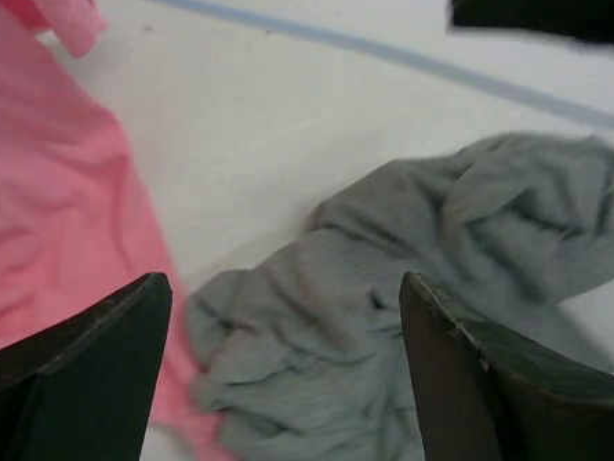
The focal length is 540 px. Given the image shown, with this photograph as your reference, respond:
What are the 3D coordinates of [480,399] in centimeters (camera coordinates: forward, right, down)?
(8.2, 2.6, 2.6)

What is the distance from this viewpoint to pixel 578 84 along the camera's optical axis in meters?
0.526

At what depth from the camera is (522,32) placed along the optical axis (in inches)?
8.72

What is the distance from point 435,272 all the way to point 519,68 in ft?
0.816

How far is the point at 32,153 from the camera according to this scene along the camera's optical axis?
1.247 feet

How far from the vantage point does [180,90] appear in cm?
46.3

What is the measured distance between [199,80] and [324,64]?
11.5 cm

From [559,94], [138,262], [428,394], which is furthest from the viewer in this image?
[559,94]

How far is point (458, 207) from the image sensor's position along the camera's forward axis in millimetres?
398

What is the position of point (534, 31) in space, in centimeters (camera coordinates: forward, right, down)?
(21.9, 9.3, -8.2)

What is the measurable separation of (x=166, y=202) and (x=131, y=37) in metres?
0.155

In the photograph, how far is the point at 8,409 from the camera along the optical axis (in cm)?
7.1

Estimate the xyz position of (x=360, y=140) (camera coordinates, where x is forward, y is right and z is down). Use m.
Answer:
(0.476, 0.047, -0.080)

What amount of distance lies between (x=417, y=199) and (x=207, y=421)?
222 millimetres

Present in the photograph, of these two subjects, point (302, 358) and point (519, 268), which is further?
point (519, 268)

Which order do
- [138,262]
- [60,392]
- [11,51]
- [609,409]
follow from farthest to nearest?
[138,262] → [11,51] → [60,392] → [609,409]

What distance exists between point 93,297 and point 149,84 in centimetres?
18.6

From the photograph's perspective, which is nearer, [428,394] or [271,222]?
[428,394]

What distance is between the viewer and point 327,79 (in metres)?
0.487

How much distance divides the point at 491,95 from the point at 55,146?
383mm

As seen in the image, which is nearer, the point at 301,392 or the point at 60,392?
the point at 60,392

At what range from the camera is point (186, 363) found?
0.383 meters

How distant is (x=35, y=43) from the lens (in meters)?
0.320
